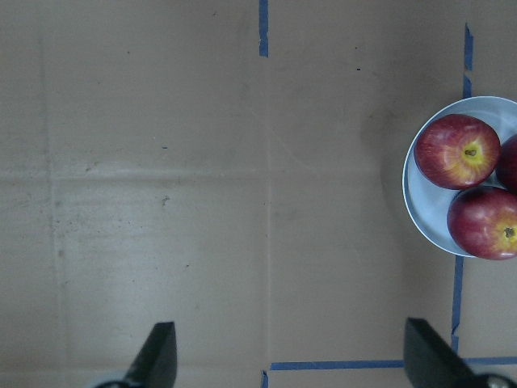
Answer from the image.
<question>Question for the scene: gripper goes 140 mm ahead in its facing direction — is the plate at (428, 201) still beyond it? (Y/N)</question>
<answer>Y</answer>
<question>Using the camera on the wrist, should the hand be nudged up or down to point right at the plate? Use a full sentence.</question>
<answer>Seen from the hand camera, aiming at the plate calls for a shift up.</answer>
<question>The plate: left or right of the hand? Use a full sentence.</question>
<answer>To line up with the plate, the gripper must shift right.</answer>
